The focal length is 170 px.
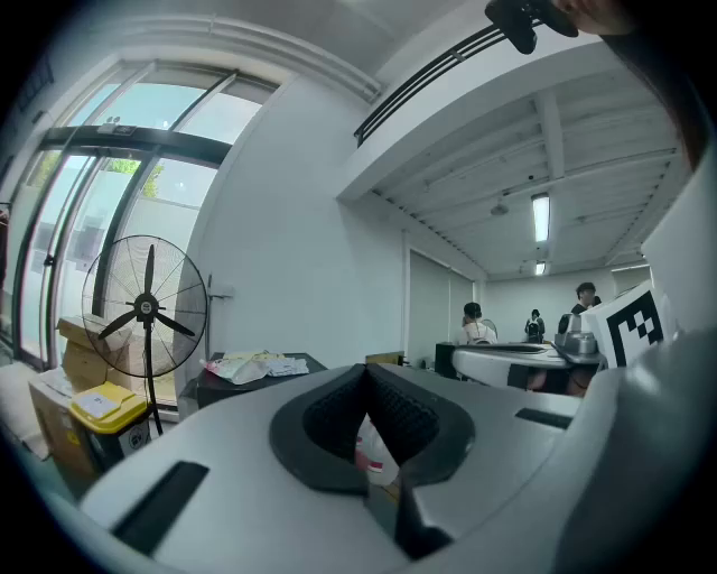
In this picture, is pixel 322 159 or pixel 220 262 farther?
pixel 322 159

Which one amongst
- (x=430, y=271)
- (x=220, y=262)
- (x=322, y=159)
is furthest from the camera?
(x=430, y=271)

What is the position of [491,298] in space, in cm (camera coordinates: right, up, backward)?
(414.7, -48.5, -463.5)

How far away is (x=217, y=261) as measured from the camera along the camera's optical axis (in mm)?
1001

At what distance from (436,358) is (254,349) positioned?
7.948 feet

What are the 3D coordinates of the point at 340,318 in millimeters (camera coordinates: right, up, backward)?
(-207, -343, -1610)

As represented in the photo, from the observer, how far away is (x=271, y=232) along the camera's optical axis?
126.8 centimetres

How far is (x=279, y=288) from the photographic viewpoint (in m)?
1.282

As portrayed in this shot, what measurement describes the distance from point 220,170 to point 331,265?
1.289 metres

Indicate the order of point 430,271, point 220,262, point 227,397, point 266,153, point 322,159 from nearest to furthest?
1. point 227,397
2. point 220,262
3. point 266,153
4. point 322,159
5. point 430,271

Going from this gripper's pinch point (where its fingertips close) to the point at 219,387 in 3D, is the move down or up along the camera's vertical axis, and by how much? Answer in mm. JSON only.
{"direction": "down", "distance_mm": 308}

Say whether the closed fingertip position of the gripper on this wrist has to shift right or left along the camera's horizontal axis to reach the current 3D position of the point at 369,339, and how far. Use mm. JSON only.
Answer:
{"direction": "right", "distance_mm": 77}

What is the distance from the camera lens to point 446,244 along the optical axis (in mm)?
3111

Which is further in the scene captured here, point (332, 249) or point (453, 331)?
point (453, 331)

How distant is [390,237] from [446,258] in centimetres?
178.9

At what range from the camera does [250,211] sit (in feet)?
3.808

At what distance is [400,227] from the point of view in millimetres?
2342

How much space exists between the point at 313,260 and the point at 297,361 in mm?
917

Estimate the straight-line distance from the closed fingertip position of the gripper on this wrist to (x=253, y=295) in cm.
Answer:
132.8

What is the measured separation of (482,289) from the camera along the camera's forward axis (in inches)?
187.78

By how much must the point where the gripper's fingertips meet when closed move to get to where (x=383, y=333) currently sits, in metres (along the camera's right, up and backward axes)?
(0.257, -0.543, -1.852)

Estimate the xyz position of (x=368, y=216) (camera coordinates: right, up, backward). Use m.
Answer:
(0.079, 0.808, -1.966)

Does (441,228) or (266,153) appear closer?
(266,153)

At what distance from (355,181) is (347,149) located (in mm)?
879

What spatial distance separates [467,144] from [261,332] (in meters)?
2.368

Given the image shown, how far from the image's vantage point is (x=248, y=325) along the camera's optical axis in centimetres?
110.4

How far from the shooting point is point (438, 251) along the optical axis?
303.0 centimetres
